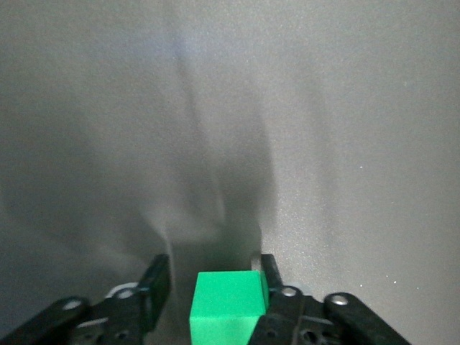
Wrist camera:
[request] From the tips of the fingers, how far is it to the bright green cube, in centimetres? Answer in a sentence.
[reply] The distance from the fingertips to the bright green cube is 3.8cm.
